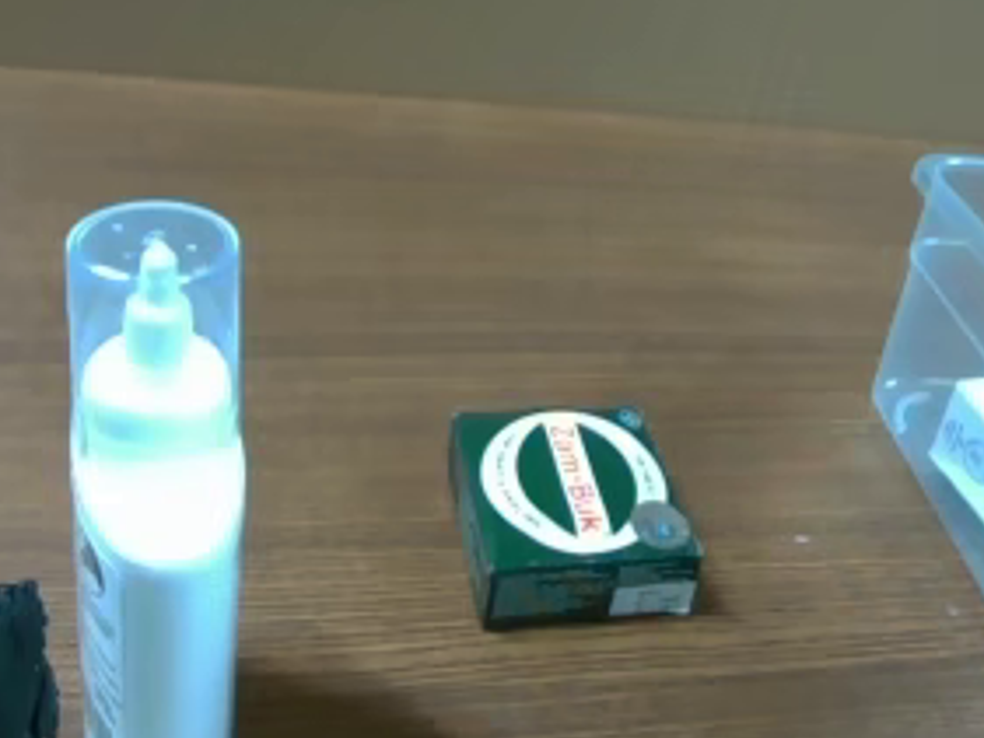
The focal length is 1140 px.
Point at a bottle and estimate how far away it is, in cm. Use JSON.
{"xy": [155, 260], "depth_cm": 20.0}
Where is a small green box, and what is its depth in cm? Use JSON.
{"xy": [583, 547], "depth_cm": 31.4}
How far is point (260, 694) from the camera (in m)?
0.282
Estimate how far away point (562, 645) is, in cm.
31.1
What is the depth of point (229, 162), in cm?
51.7
